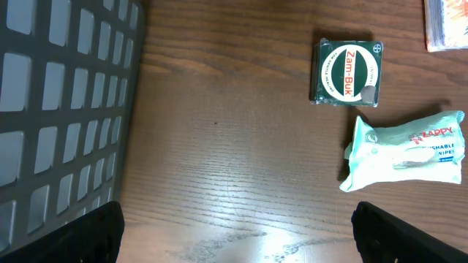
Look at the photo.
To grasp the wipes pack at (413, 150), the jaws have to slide right.
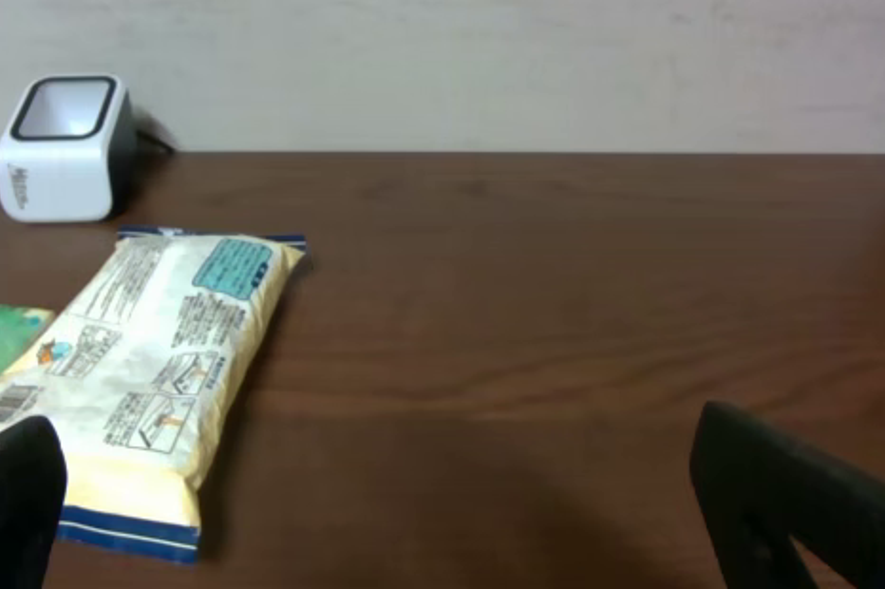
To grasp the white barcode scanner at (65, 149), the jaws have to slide left.
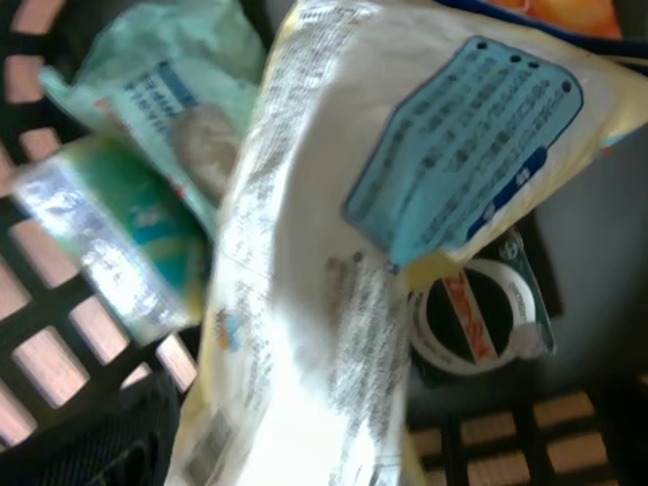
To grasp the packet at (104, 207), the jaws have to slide left.
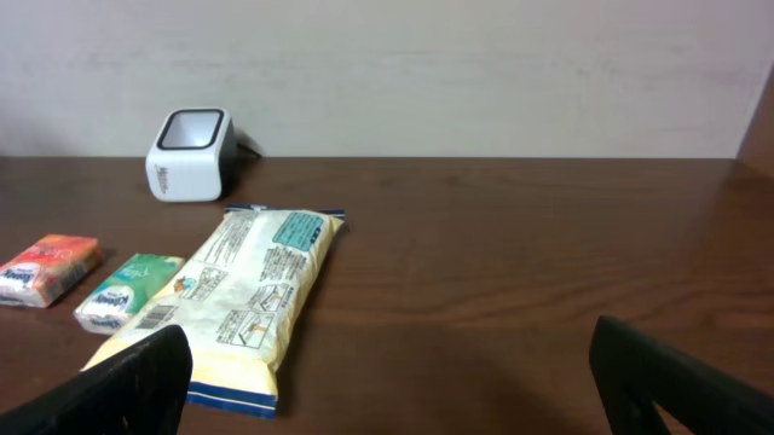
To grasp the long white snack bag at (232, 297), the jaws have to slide left.
